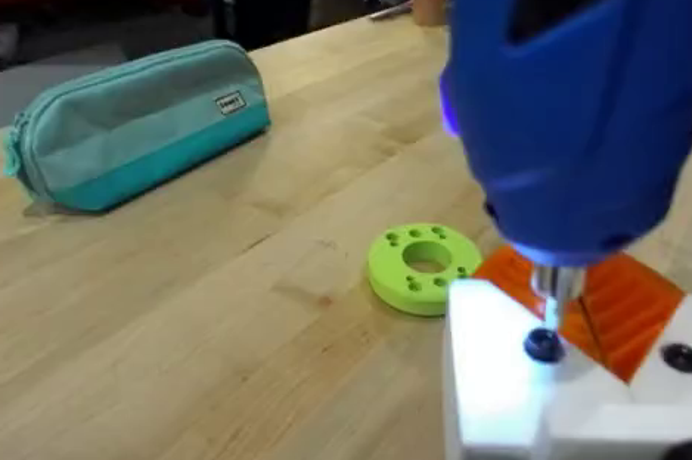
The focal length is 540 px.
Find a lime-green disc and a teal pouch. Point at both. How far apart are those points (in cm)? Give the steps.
Lime-green disc: at (424, 267), depth ≈ 41.3 cm
Teal pouch: at (142, 118), depth ≈ 43.4 cm
Offset across the image ≈ 25.7 cm
Depth offset = 43.4 − 41.3 = 2.1 cm
Distance = √(offset across the image² + depth offset²) = √(25.7² + 2.1²) = 25.8 cm
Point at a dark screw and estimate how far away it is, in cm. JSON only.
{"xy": [542, 344], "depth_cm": 9.4}
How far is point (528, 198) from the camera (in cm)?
8.9
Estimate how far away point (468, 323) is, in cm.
10.1
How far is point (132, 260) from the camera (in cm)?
39.0
